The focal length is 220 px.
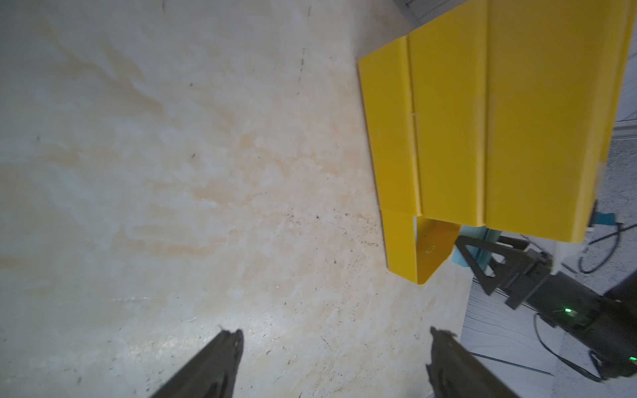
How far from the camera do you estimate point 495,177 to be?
8.72 inches

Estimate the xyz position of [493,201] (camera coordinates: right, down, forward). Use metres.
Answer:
(0.176, -0.004, 0.231)

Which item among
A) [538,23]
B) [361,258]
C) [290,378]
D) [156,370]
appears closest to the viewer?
[538,23]

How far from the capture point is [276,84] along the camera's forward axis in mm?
235

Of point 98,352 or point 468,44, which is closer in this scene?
point 98,352

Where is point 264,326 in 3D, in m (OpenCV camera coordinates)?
(-0.069, 0.133, 0.262)

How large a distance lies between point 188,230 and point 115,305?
73 mm

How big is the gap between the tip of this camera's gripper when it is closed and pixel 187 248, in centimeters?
16.4

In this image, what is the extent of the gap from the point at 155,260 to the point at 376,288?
1.058 feet

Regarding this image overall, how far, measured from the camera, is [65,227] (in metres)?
0.155

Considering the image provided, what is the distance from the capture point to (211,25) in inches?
7.57

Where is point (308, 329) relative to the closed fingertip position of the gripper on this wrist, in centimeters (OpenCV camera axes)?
(-2.0, 10.7, 20.8)

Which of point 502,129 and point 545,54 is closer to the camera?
point 545,54

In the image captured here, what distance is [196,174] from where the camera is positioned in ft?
0.654

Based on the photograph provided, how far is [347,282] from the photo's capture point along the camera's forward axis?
34.1 centimetres

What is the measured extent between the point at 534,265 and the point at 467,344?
1.965 ft

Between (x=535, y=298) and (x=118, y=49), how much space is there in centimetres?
47.2

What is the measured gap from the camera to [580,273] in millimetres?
559

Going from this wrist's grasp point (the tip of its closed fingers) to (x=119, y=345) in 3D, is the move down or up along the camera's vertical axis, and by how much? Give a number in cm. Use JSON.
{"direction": "down", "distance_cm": 5.6}

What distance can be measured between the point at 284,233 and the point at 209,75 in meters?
0.164

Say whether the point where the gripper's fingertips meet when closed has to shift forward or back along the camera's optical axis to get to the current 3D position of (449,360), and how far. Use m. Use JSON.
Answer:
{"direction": "back", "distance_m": 0.019}

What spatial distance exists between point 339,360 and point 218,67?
0.395 meters

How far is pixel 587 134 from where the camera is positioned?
0.168 meters

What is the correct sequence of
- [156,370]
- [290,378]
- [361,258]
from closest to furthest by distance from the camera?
[156,370] < [290,378] < [361,258]

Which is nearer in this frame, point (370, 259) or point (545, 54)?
point (545, 54)

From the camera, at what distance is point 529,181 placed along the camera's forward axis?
0.667ft

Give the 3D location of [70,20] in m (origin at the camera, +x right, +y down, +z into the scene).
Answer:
(-0.164, -0.113, 0.145)
